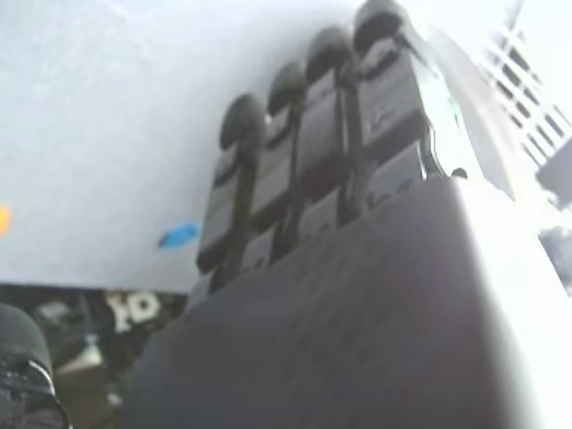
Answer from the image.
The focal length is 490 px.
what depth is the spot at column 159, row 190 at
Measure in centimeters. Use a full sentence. From where the picture was taken, the spot at column 159, row 190 is about 49.3 cm away.
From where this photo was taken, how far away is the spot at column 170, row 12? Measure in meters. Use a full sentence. From the lens, the spot at column 170, row 12 is about 0.290 m away.
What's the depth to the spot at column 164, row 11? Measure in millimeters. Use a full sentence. The spot at column 164, row 11 sits 285 mm from the camera.
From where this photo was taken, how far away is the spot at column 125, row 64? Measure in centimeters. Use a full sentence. The spot at column 125, row 64 sits 30.7 cm from the camera.
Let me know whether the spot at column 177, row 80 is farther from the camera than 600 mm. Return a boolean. false
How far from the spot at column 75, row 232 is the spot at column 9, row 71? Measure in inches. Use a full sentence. Taking depth into account, the spot at column 9, row 71 and the spot at column 75, row 232 are 9.4 in apart.
